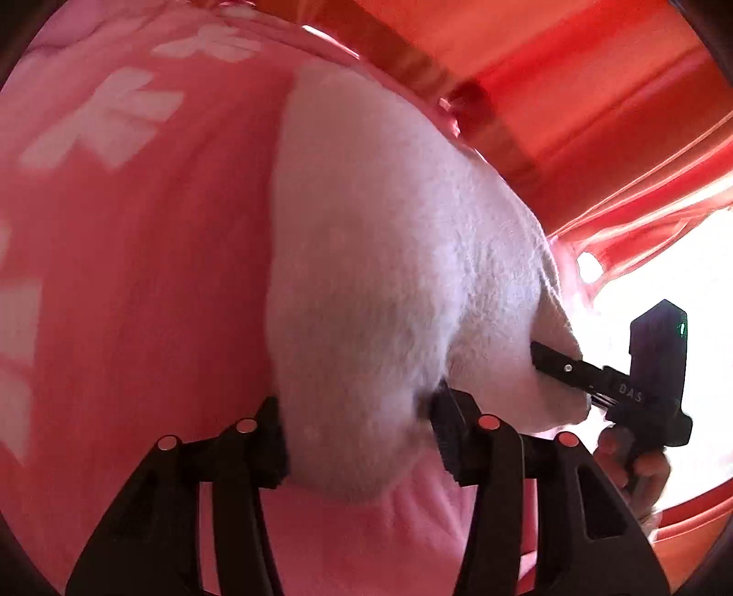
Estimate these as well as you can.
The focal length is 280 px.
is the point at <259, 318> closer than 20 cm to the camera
yes
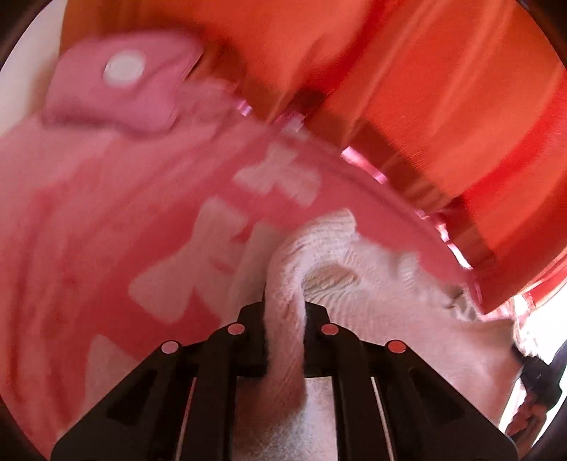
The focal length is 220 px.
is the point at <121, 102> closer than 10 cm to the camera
no
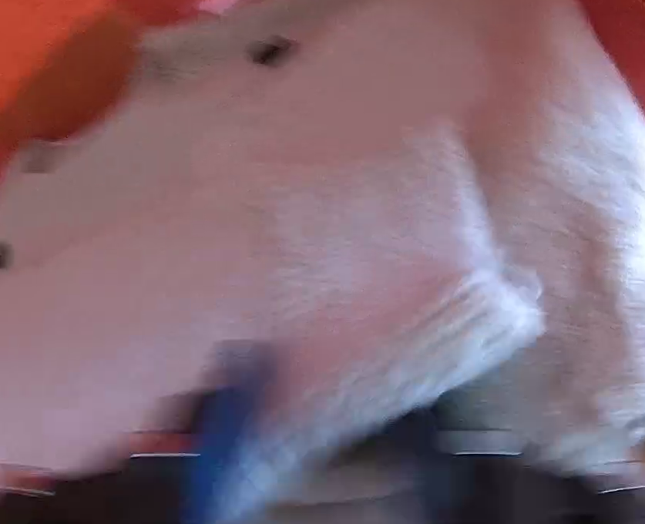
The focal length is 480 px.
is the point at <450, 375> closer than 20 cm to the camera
yes
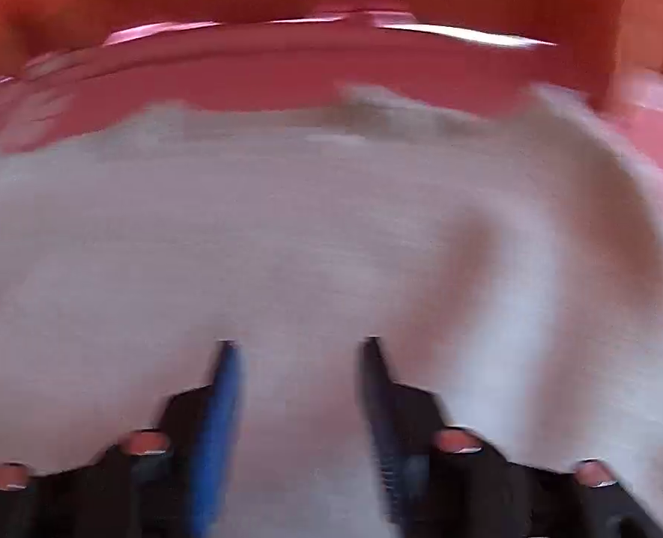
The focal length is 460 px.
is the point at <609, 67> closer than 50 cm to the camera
yes
